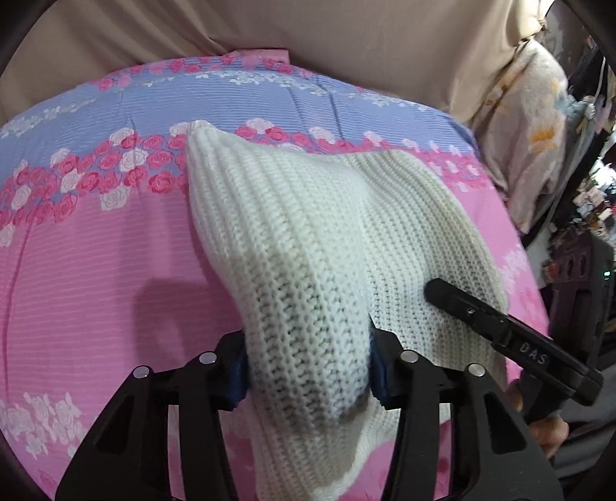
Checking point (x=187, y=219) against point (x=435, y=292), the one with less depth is point (x=435, y=292).
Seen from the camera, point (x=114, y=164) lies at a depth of 19 centimeters.
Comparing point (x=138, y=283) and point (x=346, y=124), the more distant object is point (x=346, y=124).
